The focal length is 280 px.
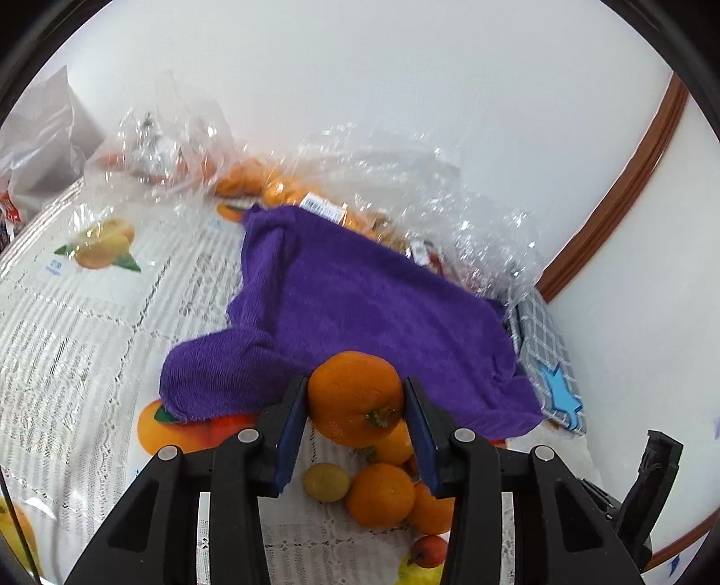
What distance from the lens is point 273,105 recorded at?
0.303 metres

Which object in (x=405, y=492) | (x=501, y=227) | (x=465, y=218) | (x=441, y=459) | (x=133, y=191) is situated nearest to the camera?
(x=441, y=459)

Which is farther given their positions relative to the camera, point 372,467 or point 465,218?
point 465,218

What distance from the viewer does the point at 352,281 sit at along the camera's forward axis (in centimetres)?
29.5

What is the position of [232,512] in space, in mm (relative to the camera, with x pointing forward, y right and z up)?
(46, -28, -46)

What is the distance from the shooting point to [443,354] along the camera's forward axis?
0.289 m

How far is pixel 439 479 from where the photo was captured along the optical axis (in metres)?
0.063

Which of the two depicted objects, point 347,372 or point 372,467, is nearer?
point 347,372

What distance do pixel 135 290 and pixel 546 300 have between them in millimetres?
858

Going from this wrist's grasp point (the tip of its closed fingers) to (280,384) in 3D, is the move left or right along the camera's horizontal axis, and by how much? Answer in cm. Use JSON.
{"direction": "left", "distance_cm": 4.0}

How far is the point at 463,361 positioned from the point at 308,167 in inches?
12.49

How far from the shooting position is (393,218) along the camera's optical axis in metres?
0.393

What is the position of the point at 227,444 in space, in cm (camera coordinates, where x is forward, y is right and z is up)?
(6.9, -3.8, -3.9)

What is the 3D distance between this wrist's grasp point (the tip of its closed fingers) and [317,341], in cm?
8.6

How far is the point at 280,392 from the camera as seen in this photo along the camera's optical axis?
0.143m

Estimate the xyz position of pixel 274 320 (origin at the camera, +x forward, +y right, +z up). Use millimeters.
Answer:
(197, -59, -6)

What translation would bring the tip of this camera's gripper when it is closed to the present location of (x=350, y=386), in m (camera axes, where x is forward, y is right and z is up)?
(-0.026, -0.002, 0.006)

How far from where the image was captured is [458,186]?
412 mm

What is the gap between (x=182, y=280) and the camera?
0.181 metres

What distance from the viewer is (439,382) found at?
254mm

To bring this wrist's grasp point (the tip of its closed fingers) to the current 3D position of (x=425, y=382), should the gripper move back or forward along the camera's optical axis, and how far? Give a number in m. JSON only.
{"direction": "forward", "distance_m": 0.113}

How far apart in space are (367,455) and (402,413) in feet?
0.237

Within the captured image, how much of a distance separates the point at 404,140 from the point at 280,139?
192mm

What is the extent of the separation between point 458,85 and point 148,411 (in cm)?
53.6

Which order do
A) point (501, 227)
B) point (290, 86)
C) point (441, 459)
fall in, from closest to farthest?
point (441, 459), point (290, 86), point (501, 227)

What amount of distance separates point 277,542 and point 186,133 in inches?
13.52

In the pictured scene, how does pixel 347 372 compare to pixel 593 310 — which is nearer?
pixel 347 372
